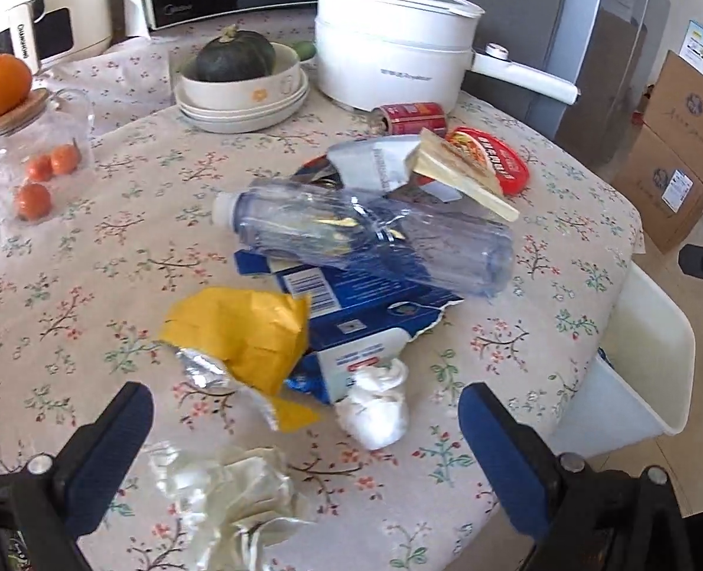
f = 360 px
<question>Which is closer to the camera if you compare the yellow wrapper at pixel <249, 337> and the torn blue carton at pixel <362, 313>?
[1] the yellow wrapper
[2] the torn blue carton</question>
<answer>[1]</answer>
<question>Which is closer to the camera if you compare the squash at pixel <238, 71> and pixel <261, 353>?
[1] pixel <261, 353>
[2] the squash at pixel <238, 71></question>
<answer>[1]</answer>
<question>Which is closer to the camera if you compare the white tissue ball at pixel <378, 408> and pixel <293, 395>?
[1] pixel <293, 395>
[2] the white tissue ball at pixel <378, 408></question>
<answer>[2]</answer>
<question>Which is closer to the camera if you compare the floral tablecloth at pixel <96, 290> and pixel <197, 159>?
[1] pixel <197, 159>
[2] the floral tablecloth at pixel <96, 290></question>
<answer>[2]</answer>
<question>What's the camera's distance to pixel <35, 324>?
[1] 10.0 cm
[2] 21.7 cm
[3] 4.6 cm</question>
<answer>[2]</answer>
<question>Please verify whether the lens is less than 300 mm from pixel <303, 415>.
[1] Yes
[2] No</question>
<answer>[1]</answer>
